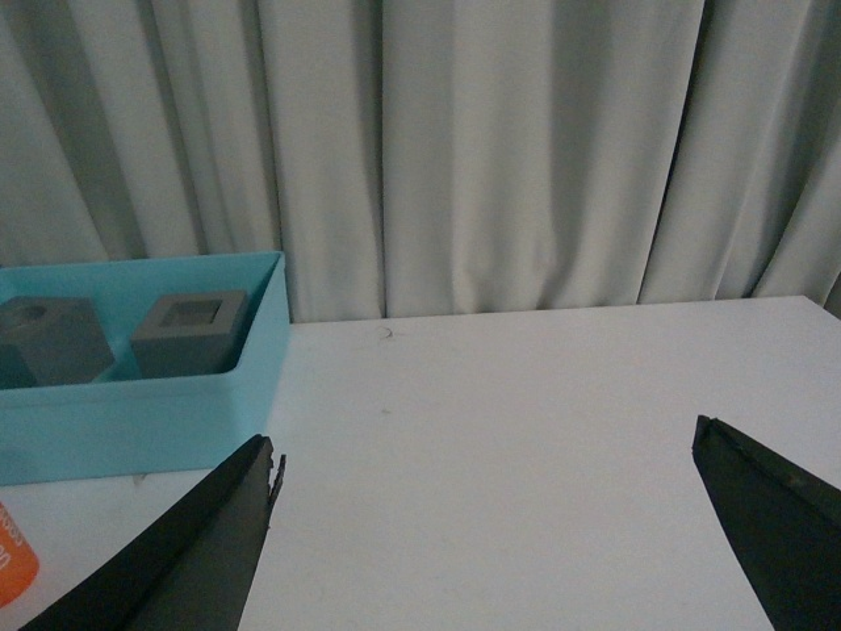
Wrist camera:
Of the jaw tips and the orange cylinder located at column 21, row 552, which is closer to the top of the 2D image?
The jaw tips are nearer the top of the 2D image than the orange cylinder located at column 21, row 552.
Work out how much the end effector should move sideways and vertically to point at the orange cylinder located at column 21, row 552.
The move is 11.0 inches to the left and 9.5 inches down.
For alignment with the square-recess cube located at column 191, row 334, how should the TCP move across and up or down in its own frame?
The in-plane displacement from the gripper axis to the square-recess cube located at column 191, row 334 amounts to 8.6 inches to the left and 7.0 inches down.
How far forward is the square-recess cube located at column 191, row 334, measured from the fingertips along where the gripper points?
About 12.9 inches, forward only.
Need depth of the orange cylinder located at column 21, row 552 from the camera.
It's roughly 13.8 inches from the lens.
